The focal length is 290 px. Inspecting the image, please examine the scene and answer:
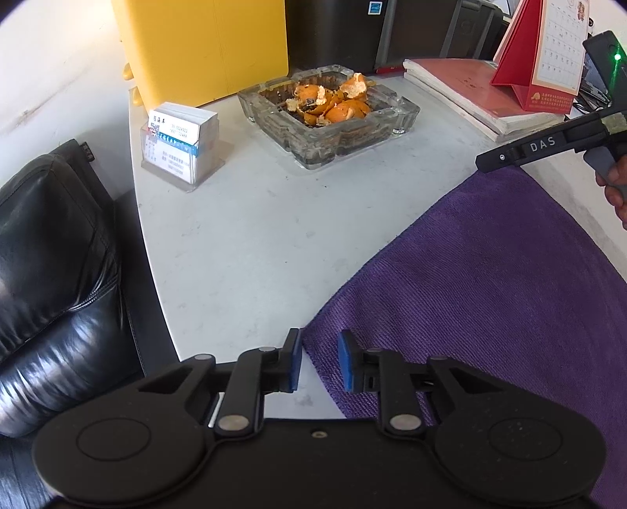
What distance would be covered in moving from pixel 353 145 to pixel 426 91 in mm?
210

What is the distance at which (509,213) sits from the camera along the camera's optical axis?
0.229 meters

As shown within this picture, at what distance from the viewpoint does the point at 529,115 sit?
0.952 feet

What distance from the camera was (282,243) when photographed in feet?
0.705

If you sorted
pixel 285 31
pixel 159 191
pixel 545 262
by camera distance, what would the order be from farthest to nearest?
1. pixel 285 31
2. pixel 159 191
3. pixel 545 262

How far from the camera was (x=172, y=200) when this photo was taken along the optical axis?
9.41 inches

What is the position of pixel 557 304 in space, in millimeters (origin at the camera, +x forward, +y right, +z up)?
(184, 199, -31)

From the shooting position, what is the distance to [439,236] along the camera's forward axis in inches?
8.46

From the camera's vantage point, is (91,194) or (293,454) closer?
(293,454)

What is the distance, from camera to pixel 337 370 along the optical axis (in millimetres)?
169

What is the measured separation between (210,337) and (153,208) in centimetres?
14.3

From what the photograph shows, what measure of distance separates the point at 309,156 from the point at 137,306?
410mm

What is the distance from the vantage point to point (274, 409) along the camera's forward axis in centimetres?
15.8

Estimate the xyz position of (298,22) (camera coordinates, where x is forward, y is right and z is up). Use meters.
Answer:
(0.287, -0.029, 0.329)

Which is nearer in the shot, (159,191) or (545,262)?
(545,262)

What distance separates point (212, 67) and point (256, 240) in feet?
0.837

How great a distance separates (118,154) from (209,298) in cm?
53.5

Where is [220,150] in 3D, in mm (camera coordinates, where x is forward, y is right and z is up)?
(273, -103, 123)

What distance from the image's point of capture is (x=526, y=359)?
164 mm

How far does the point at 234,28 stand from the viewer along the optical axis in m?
0.252

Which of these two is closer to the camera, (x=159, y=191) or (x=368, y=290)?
(x=368, y=290)

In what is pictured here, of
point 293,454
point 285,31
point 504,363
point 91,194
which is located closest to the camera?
point 293,454

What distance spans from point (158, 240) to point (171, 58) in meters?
0.230
